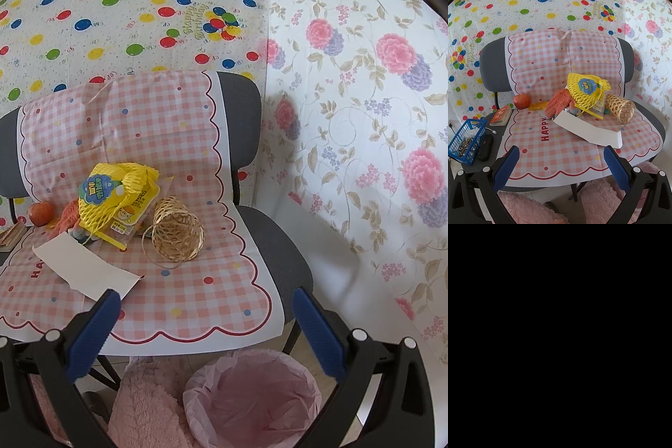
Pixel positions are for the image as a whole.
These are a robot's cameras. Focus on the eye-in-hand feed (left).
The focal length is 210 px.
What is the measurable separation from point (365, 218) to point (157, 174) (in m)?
0.504

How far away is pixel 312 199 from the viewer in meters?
0.622

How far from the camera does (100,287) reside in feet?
0.922

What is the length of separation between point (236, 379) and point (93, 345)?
47.6 cm

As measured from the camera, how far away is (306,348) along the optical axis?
0.665 m

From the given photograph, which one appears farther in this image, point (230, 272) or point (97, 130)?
point (97, 130)

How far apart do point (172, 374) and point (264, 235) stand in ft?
1.189

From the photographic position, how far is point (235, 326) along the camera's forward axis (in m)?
0.270

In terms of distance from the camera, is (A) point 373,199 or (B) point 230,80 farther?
(B) point 230,80

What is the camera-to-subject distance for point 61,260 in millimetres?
282

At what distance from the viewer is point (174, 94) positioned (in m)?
0.437

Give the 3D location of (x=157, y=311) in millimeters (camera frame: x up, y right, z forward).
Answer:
(-124, -93, 272)

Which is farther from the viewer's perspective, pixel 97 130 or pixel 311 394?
pixel 97 130

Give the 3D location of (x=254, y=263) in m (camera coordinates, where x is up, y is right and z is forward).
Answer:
(-0.068, 0.054, 0.365)

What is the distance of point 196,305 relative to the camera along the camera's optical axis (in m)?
0.291

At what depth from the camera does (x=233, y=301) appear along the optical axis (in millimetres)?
300

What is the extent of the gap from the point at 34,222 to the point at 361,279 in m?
0.902
